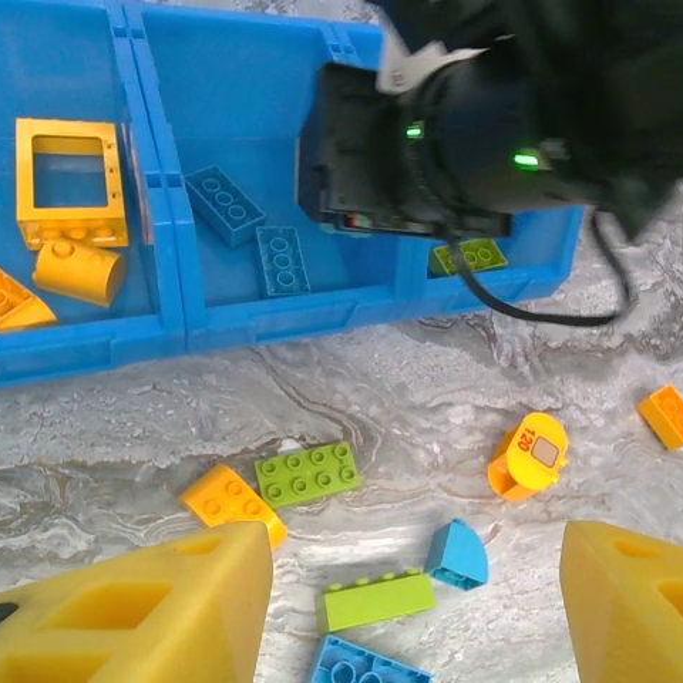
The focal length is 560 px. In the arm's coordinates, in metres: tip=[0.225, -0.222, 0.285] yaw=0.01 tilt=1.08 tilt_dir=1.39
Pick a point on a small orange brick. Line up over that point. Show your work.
Small orange brick: pixel (222, 498)
Where the gripper would land: (254, 671)
Gap right in the picture: about -0.033 m
Gap up in the picture: about 0.086 m
Picture right, in the arm's axes = (cos(yaw), sin(yaw)) = (cos(0.01), sin(0.01)) = (1.000, 0.010)
Picture up, in the arm's axes = (-sin(yaw), cos(yaw)) = (-0.010, 1.000)
Move = gap right * picture right + gap up * picture up = -0.033 * (1.000, 0.010) + 0.086 * (-0.010, 1.000) = (-0.034, 0.086) m
Goal = tip + move = (0.225, -0.222) + (-0.034, 0.086) = (0.191, -0.136) m
Length of the move = sqrt((-0.034)^2 + 0.086^2) = 0.092 m
Lined up before the move (within 0.02 m)? 0.092 >= 0.02, so no
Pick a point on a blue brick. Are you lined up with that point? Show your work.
Blue brick: pixel (222, 205)
Where the gripper would land: (254, 671)
Gap right in the picture: about -0.075 m
Gap up in the picture: about 0.306 m
Picture right, in the arm's axes = (cos(yaw), sin(yaw)) = (cos(0.01), sin(0.01)) = (1.000, 0.010)
Picture up, in the arm's axes = (-sin(yaw), cos(yaw)) = (-0.010, 1.000)
Move = gap right * picture right + gap up * picture up = -0.075 * (1.000, 0.010) + 0.306 * (-0.010, 1.000) = (-0.078, 0.305) m
Goal = tip + move = (0.225, -0.222) + (-0.078, 0.305) = (0.147, 0.083) m
Length of the move = sqrt((-0.078)^2 + 0.305^2) = 0.315 m
Lined up (within 0.02 m)? 0.315 >= 0.02, so no
